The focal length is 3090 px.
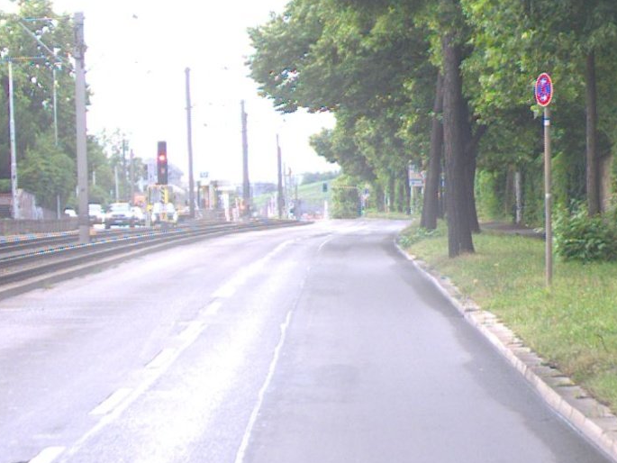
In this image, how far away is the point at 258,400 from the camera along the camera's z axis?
2239 centimetres

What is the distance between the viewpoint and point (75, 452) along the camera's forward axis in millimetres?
17988

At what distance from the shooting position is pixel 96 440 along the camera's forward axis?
18696mm

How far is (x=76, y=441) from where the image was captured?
61.4ft

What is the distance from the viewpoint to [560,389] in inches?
926
